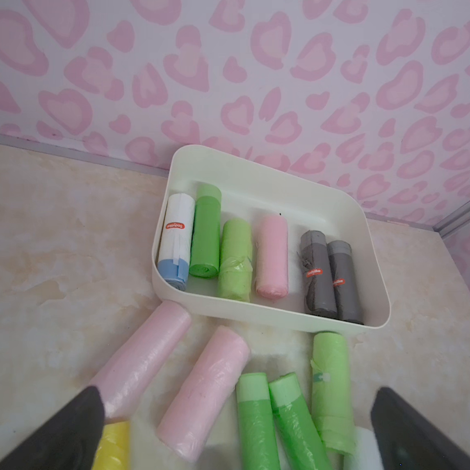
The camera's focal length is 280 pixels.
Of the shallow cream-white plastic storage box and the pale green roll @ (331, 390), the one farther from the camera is the shallow cream-white plastic storage box.
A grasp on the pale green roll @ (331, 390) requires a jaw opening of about 1.9 in.
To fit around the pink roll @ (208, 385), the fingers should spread 1.9 in.
